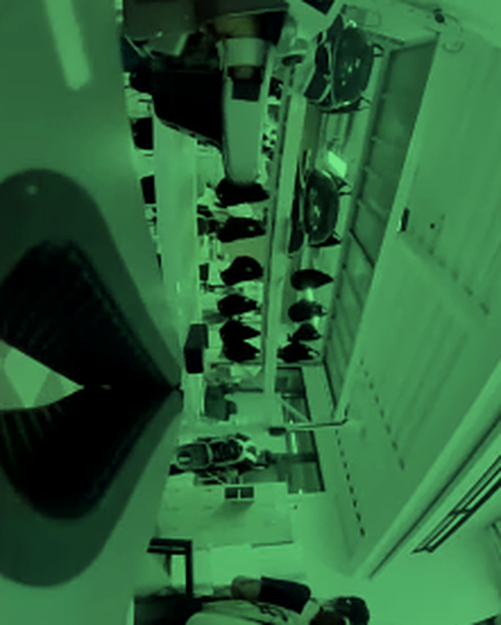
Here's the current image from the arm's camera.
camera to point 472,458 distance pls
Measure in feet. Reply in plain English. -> About 6.6 feet from the camera.
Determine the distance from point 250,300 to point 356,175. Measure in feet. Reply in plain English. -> About 3.2 feet, straight-line.
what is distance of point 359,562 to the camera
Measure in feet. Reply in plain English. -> It's about 11.4 feet away.
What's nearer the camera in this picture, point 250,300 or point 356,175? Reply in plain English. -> That's point 356,175.
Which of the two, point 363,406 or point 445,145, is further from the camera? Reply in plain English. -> Point 363,406 is the more distant one.
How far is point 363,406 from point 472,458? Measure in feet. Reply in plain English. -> About 7.8 feet apart.
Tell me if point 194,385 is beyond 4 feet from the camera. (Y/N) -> Y.
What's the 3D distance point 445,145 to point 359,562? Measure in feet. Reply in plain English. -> 15.8 feet
